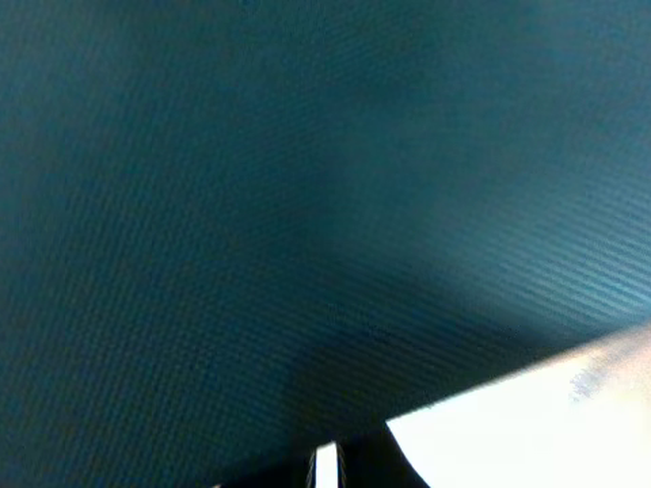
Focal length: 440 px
- Looking at this photo, is point (x=487, y=77) farther from the camera than point (x=490, y=434)?
- No.
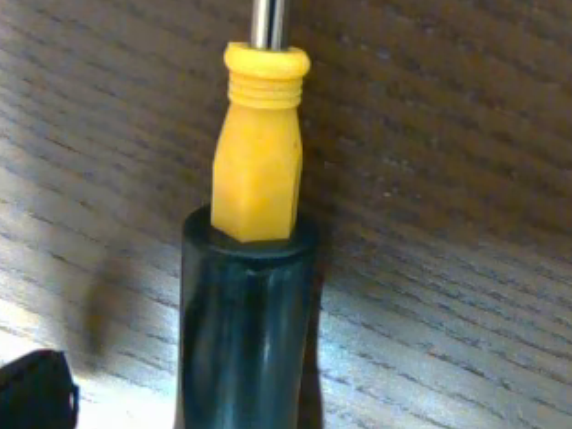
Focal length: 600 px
- Looking at this photo, is point (x=490, y=121) farther from the camera than point (x=360, y=413)?
- No.
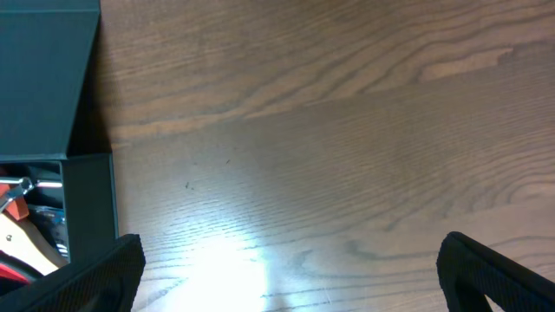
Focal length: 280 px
- Looking at this photo, is point (x=224, y=179) farther from the camera than point (x=459, y=258)?
- Yes.
